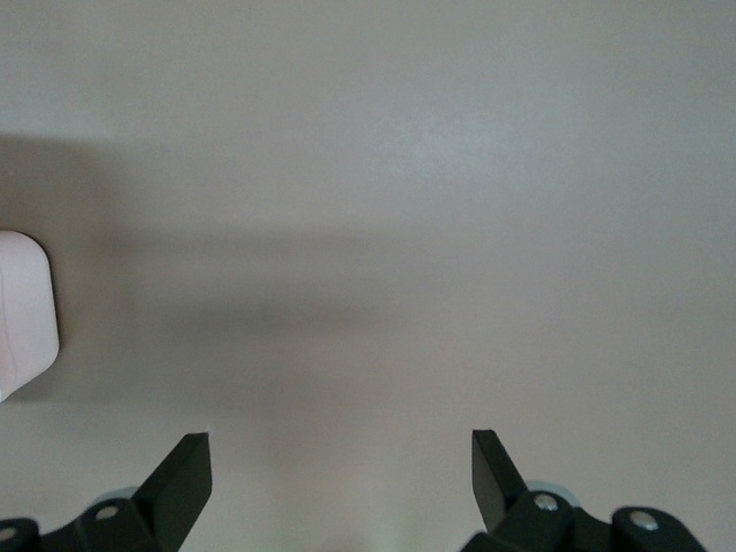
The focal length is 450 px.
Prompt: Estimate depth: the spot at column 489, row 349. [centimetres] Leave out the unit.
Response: 59.2

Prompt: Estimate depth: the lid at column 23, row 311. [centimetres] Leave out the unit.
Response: 52.3

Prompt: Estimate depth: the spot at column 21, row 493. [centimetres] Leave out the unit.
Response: 66.3

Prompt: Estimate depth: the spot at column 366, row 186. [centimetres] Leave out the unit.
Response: 55.3

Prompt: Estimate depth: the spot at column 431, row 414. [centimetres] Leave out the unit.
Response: 61.5

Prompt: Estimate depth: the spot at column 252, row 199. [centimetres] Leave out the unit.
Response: 56.1

